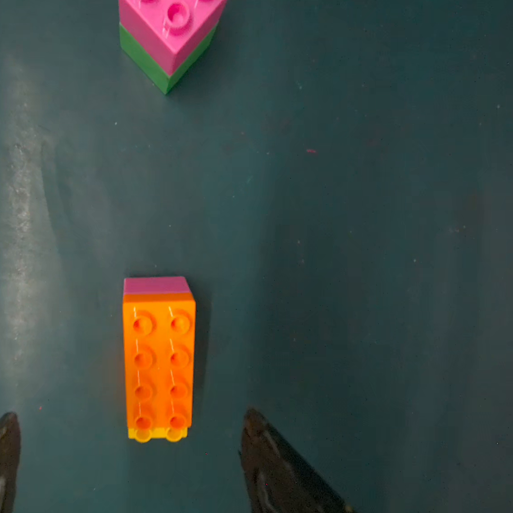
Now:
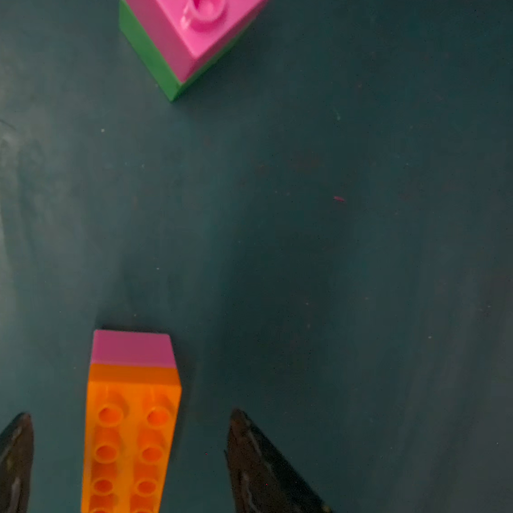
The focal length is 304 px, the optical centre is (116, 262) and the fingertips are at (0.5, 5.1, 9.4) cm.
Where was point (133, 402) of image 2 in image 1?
[159, 316]
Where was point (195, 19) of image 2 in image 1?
[171, 27]
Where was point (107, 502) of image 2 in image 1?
[147, 409]
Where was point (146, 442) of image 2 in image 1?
[173, 348]
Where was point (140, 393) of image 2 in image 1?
[164, 309]
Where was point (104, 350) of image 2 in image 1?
[133, 287]
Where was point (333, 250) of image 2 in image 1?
[312, 193]
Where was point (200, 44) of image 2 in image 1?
[178, 44]
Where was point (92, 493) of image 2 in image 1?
[134, 402]
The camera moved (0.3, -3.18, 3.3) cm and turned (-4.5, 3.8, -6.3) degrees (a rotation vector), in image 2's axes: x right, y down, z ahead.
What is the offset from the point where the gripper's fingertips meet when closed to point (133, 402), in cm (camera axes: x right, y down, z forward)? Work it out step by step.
In image 1: (159, 316)
Lens distortion: small
Corrected for the turn = (159, 316) rotated by (4.5, -3.8, 6.3) degrees = (134, 295)
Disparity in y = 295 - 402 = -107 px
Pixels from centre = 295 - 262 = 33 px
Depth = (focal length · move down - pixels from centre · move ahead) / disparity = (304 · (-3.18) - 33 · 3.3) / (-107) = (-966.72 - 108.9) / (-107) = -1075.62 / (-107) = 10.1 cm
Right of the camera ≈ 0.6 cm
Down from the camera ≈ 4.3 cm
Offset = (right, down, depth) - fingertips = (0.6, 4.3, 10.1) - (0.5, 5.1, 9.4) = (0.1, -0.8, 0.7) cm
Would closing now pinch that exact spot? maybe
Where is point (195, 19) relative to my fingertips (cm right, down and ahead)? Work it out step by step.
In image 1: (171, 27)
Lens distortion: small, but non-square pixels can throw off triangulation
Depth by eye ≈ 7.6 cm
Right of the camera ≈ 2.0 cm
Down from the camera ≈ -5.7 cm
Offset = (right, down, depth) - fingertips = (2.0, -5.7, 7.6) - (0.5, 5.1, 9.4) = (1.5, -10.8, -1.8) cm
Would closing now pinch that exact spot? no
